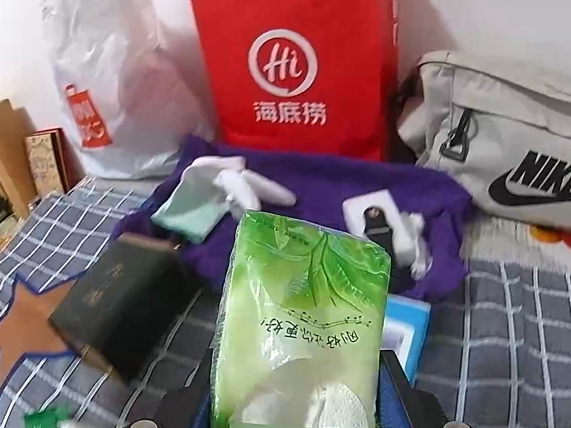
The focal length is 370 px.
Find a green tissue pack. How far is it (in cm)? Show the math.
Position in the image: (304, 298)
Edge pixels: (214, 339), (379, 346)
Span in pixels = sqrt((379 - 214)**2 + (346 - 339)**2) = 165 px
Real span ~ 4.8 cm
Distance from the camera = focal length * real span / span in pixels = 370 * 4.8 / 165 = 10.8 cm
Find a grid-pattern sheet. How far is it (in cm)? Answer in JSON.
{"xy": [550, 350], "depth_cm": 27.4}
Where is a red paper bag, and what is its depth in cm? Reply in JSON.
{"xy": [297, 45], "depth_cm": 36.7}
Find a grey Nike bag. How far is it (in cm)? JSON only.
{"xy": [550, 148], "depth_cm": 32.3}
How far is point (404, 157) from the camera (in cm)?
47.7
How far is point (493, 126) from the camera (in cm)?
34.5
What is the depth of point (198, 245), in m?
0.40
